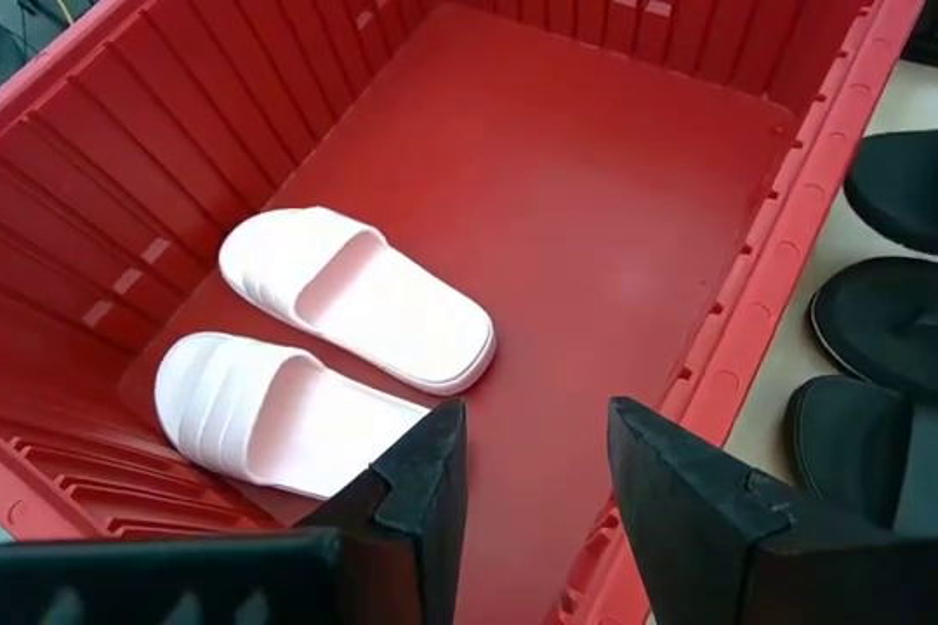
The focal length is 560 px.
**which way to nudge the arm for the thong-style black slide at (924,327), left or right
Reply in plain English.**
Pretty sure it's right.

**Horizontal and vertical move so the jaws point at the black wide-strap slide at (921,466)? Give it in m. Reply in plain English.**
Needs 0.232 m to the right and 0.128 m down to point at the black wide-strap slide at (921,466).

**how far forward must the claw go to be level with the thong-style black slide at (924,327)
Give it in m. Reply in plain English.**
Estimated 0.246 m.

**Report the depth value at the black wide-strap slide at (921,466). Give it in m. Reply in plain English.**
0.311 m.

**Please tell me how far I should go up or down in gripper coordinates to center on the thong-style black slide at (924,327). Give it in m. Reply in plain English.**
The up/down move of the end effector in its own frame that lines it up with the thong-style black slide at (924,327) is 0.075 m down.

